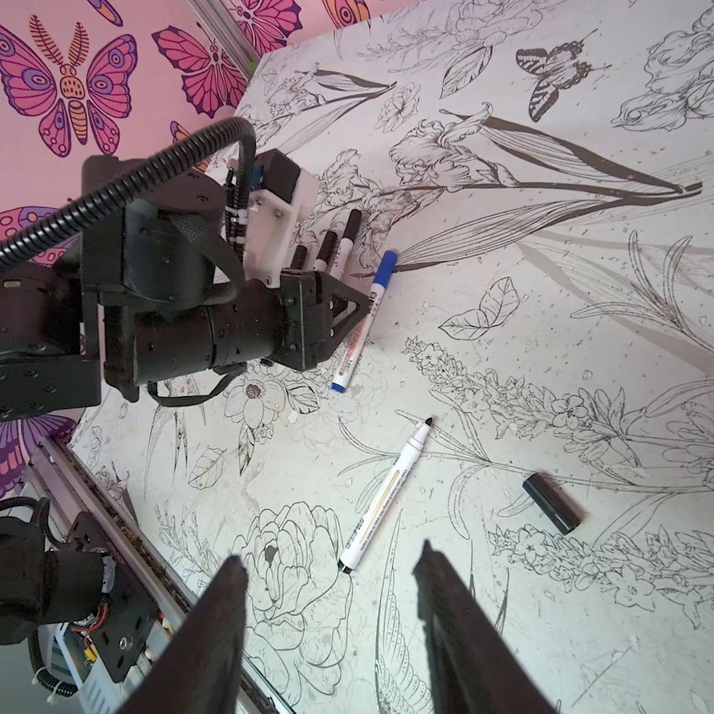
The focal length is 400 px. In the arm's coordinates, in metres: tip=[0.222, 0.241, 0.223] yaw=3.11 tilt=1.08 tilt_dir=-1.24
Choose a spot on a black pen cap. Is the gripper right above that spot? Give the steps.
Black pen cap: at (557, 511)
Where the gripper would land: (513, 581)
Gap right in the image ≈ 0.035 m
Gap up in the image ≈ 0.034 m
Image right, in the arm's axes = (cos(yaw), sin(yaw)) = (cos(3.11), sin(3.11)) = (-1.000, 0.032)
Image up, in the arm's axes = (-sin(yaw), cos(yaw)) = (-0.032, -1.000)
Move = gap right * image right + gap up * image up = 0.035 * (-1.000, 0.032) + 0.034 * (-0.032, -1.000) = (-0.036, -0.033) m
Goal = tip + move = (0.222, 0.241) + (-0.036, -0.033) = (0.186, 0.208) m
Length of the move = sqrt((-0.036)^2 + (-0.033)^2) = 0.049 m
Lined up (within 0.02 m)? 0.049 >= 0.02, so no
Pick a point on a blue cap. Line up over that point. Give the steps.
Blue cap: at (387, 266)
Where the gripper would land: (513, 581)
Gap right in the image ≈ -0.058 m
Gap up in the image ≈ 0.246 m
Image right, in the arm's axes = (cos(yaw), sin(yaw)) = (cos(3.11), sin(3.11)) = (-1.000, 0.032)
Image up, in the arm's axes = (-sin(yaw), cos(yaw)) = (-0.032, -1.000)
Move = gap right * image right + gap up * image up = -0.058 * (-1.000, 0.032) + 0.246 * (-0.032, -1.000) = (0.050, -0.248) m
Goal = tip + move = (0.222, 0.241) + (0.050, -0.248) = (0.272, -0.007) m
Length of the move = sqrt(0.050^2 + (-0.248)^2) = 0.253 m
Lined up before moving (within 0.02 m)? 0.253 >= 0.02, so no
